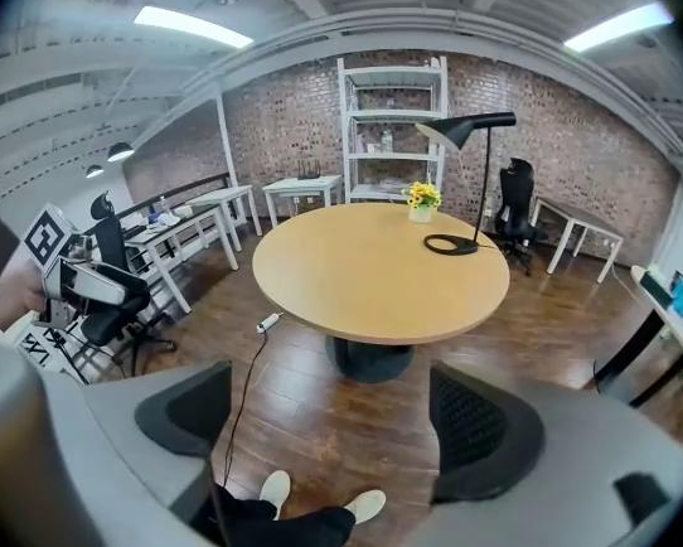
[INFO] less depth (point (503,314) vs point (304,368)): point (304,368)
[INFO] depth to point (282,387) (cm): 98.7
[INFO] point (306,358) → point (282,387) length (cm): 23.5
